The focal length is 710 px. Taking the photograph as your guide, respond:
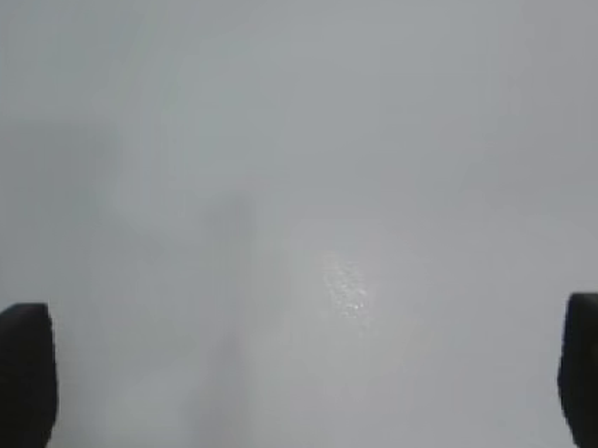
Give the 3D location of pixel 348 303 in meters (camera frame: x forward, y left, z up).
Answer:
(0.380, -0.026, -0.041)

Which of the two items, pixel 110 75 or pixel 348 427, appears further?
pixel 110 75

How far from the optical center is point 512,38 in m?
0.49

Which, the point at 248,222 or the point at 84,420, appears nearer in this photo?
the point at 84,420

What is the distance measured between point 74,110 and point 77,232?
0.09m

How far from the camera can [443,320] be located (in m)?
0.38

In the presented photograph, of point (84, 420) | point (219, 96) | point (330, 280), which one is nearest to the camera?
point (84, 420)

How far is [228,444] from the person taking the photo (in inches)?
13.38

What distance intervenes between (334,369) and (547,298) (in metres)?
0.12

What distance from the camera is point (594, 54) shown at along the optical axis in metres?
0.48

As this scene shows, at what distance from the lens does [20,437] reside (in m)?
0.11

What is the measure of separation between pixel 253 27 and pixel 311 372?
247 mm

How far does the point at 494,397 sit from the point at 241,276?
14.1 cm

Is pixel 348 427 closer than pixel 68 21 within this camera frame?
Yes

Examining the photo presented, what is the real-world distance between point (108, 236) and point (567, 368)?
0.31 m

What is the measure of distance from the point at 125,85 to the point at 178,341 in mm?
179

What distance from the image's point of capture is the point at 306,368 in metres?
0.36

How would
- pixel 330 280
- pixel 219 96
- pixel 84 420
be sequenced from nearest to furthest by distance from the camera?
pixel 84 420
pixel 330 280
pixel 219 96

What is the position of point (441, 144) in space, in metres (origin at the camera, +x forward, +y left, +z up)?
(0.437, -0.089, 0.049)

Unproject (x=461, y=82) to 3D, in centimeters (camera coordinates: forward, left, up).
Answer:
(46.5, -10.8, 9.4)

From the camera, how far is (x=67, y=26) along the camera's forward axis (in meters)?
0.47

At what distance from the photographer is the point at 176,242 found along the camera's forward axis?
393mm

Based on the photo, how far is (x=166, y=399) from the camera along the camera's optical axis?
1.144 ft
